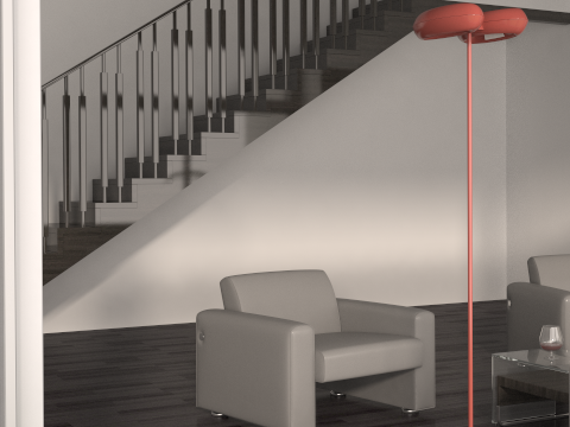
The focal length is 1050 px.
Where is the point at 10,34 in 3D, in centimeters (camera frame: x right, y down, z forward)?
(-43, -28, 169)

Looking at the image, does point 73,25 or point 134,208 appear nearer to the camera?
point 134,208

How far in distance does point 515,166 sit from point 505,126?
44 cm

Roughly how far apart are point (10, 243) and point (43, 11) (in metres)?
7.17

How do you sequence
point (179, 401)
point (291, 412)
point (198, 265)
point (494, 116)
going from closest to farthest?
point (291, 412) < point (179, 401) < point (198, 265) < point (494, 116)

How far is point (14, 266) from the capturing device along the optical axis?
66.9 inches

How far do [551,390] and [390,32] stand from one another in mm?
4699

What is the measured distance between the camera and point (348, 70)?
340 inches

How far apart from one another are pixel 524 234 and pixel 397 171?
1492 mm

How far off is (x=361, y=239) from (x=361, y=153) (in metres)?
0.80

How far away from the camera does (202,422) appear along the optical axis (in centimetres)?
530

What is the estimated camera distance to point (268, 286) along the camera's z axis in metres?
5.59

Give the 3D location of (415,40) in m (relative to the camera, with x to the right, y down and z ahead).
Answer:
(1.26, -1.67, 10.11)

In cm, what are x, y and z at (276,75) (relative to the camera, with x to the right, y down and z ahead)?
(-7, -115, 875)

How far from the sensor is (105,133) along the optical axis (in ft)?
25.4

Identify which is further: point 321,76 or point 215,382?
point 321,76

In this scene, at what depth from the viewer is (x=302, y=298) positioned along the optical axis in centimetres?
567

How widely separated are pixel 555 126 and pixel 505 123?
75 cm

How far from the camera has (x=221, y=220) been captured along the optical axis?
9241 mm

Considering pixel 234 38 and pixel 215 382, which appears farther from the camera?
pixel 234 38

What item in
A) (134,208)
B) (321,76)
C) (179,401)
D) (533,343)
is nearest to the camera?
(179,401)

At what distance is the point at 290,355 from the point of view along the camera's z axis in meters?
4.86

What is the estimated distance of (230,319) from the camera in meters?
5.25
